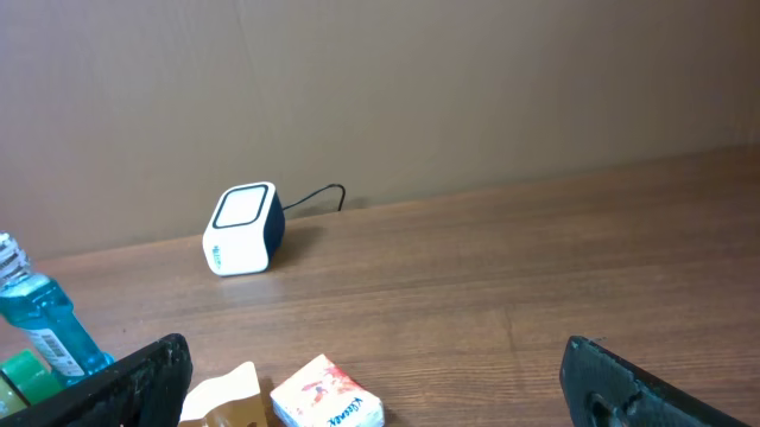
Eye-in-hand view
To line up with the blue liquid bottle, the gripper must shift left.
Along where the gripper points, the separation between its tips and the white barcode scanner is 37 cm.
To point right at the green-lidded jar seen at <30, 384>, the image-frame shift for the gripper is down.
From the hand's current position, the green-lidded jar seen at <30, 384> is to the left.
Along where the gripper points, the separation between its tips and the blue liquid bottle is 17 cm.
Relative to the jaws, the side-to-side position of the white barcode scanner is 18 cm left.
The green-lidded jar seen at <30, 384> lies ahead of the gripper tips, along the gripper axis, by 16 cm.
